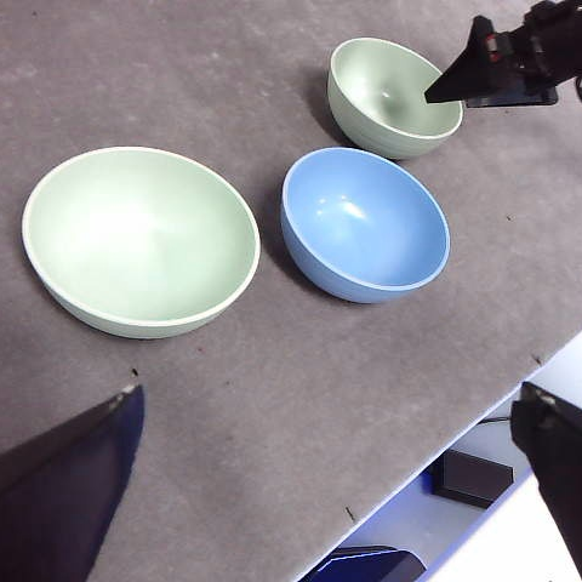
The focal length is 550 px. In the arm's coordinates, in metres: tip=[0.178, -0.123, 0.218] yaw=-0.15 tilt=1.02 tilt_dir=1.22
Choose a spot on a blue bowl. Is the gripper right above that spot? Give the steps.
Blue bowl: pixel (366, 226)
Going straight down, the gripper lands at: (205, 568)
Error right in the image ≈ 0.101 m
Error up in the image ≈ 0.274 m
Image right, in the arm's axes = (cos(yaw), sin(yaw)) = (cos(-0.15), sin(-0.15)) = (0.989, -0.149)
Image up, in the arm's axes = (-sin(yaw), cos(yaw)) = (0.149, 0.989)
Move = error right × image right + error up × image up = 0.101 × (0.989, -0.149) + 0.274 × (0.149, 0.989) = (0.141, 0.256) m
Target = tip + move = (0.178, -0.123) + (0.141, 0.256) = (0.319, 0.133) m
Length of the move = √(0.141² + 0.256²) = 0.292 m
Lined up (within 0.02 m)? 0.292 ≥ 0.02, so no
